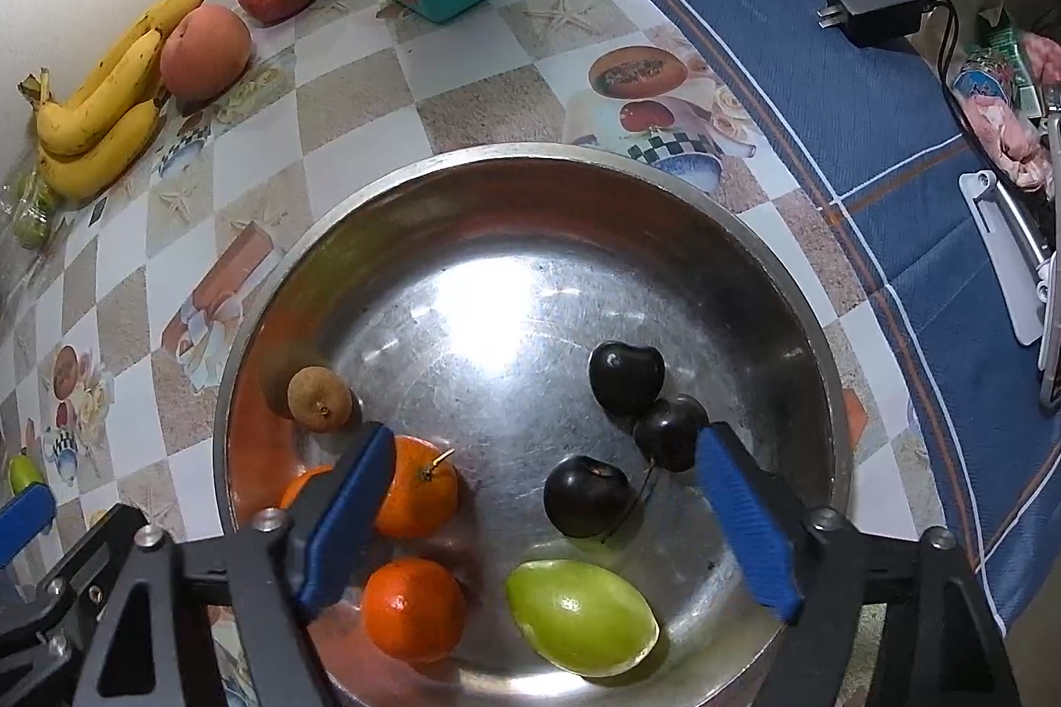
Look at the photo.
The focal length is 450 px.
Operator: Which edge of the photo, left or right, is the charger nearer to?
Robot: Right.
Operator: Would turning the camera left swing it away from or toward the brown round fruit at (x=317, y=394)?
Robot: Toward.
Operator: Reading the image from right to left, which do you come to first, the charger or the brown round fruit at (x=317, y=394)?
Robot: The charger.
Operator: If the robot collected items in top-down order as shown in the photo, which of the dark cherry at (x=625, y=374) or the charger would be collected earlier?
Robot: The charger.
